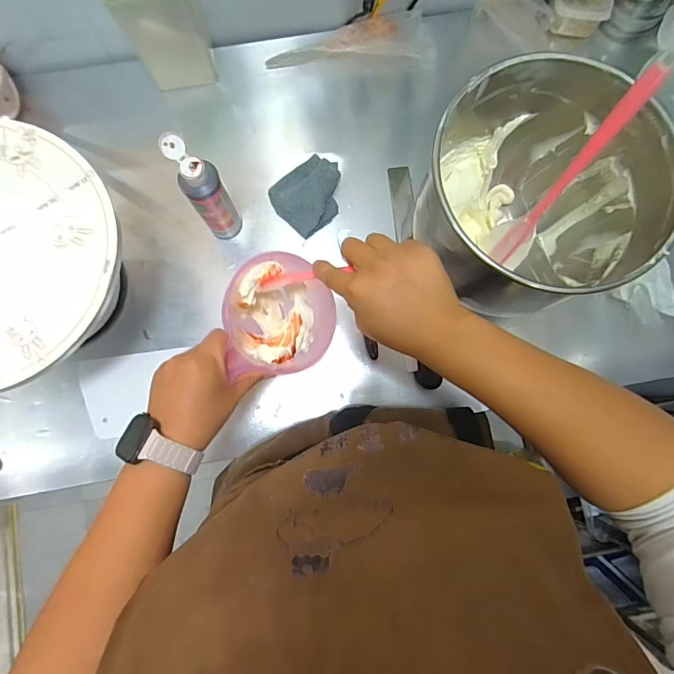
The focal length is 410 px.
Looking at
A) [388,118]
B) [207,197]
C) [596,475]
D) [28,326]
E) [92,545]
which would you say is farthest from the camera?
[388,118]

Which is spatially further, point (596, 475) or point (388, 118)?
point (388, 118)

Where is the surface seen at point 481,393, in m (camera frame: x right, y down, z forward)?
(0.112, 0.044, 0.317)

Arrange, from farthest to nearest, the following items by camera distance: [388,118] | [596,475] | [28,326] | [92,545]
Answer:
1. [388,118]
2. [28,326]
3. [92,545]
4. [596,475]

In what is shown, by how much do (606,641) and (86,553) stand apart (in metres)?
0.342

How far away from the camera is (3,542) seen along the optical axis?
1279mm

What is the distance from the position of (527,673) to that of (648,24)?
35.37 inches

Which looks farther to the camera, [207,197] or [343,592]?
[207,197]

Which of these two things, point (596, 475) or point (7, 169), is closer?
point (596, 475)

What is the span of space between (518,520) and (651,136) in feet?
1.335

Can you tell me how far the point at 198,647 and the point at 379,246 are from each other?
0.284 m

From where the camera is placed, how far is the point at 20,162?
43.8 centimetres

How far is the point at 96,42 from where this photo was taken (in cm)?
59.3

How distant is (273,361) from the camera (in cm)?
44.5

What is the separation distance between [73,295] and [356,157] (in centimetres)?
59.3

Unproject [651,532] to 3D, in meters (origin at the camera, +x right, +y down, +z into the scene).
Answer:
(0.208, 0.129, 0.269)

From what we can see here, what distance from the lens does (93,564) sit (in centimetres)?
31.1

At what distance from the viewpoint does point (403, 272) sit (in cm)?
31.8

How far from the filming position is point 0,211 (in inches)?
16.82

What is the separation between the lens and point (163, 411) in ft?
1.183

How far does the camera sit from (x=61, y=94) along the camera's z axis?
640mm

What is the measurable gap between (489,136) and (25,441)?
0.701 meters

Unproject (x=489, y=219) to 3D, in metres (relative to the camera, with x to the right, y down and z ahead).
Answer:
(0.208, -0.161, 0.559)
